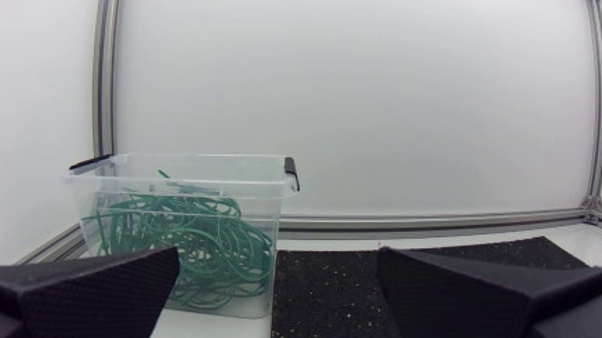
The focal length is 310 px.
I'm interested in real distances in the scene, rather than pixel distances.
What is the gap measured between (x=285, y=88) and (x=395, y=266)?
544 mm

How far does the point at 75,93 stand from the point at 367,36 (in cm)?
59.7

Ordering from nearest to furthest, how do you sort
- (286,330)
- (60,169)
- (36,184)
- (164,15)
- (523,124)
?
(286,330)
(36,184)
(60,169)
(164,15)
(523,124)

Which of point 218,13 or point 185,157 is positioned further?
point 218,13

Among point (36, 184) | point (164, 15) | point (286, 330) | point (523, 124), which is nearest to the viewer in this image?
point (286, 330)

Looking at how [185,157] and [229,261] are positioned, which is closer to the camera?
[229,261]

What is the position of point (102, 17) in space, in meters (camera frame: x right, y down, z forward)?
(-0.416, -0.329, 0.513)

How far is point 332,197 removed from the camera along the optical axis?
2.122 ft

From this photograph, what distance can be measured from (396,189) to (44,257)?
674 millimetres

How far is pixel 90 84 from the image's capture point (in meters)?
0.531

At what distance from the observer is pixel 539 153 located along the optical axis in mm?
655

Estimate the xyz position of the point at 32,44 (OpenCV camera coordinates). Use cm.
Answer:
(-42.6, -20.4, 33.4)

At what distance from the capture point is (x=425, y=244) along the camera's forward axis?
576 mm

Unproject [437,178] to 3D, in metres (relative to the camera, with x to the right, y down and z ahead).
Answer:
(0.303, 0.021, 0.651)

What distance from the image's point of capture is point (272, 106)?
0.607m

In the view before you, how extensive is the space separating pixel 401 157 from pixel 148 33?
0.598 meters

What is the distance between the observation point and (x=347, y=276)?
43.9 cm

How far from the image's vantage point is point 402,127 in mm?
627

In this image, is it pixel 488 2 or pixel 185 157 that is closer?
pixel 185 157

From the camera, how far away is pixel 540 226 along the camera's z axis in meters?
0.643

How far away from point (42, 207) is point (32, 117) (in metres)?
0.152

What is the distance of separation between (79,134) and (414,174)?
703mm

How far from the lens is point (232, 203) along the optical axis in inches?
11.86
